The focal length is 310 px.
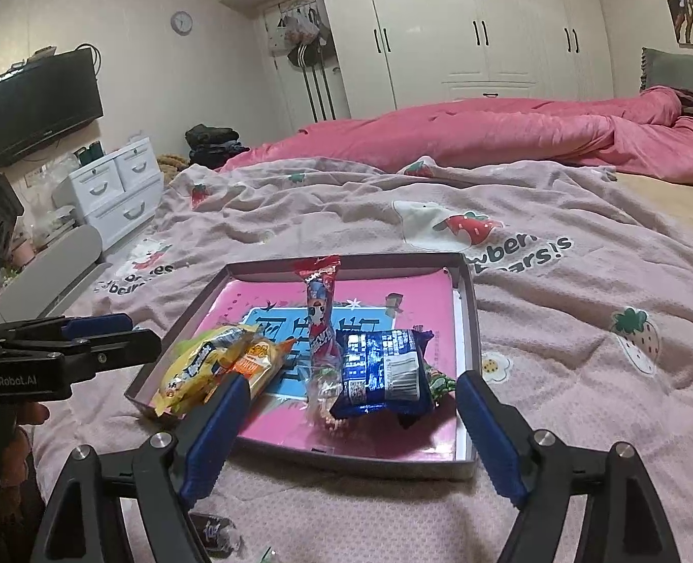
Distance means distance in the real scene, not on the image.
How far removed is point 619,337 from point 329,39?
11.163 feet

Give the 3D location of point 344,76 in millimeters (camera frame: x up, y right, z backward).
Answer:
(1725, -24, -2213)

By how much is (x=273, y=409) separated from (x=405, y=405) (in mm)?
116

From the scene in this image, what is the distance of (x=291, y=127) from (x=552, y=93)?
2.69 m

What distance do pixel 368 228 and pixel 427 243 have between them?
95mm

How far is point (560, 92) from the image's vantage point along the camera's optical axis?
1753 millimetres

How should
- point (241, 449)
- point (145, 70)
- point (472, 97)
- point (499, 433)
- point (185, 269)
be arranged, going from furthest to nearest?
point (472, 97) > point (145, 70) > point (185, 269) > point (241, 449) > point (499, 433)

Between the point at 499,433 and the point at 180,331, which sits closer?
the point at 499,433

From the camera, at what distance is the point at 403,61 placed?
2.02m

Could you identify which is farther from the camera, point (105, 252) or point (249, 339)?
point (105, 252)

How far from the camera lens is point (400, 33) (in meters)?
1.87

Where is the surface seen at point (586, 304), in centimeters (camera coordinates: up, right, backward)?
(-1.9, 21.7, -22.0)

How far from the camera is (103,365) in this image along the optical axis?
11.9 cm

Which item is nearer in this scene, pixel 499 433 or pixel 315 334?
pixel 499 433

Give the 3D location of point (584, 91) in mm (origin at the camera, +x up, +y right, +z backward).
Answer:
(1615, 1958, -1649)

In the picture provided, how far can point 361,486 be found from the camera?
0.17 meters

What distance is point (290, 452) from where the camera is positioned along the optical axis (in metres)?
0.17

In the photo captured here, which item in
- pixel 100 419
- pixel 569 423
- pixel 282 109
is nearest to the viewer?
pixel 569 423

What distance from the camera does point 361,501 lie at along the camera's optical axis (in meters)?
0.16

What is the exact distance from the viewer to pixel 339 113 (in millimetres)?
2968

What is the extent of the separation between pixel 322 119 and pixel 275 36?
113.4cm

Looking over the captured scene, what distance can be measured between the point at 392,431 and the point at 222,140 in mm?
2316

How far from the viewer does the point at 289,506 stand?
0.17m
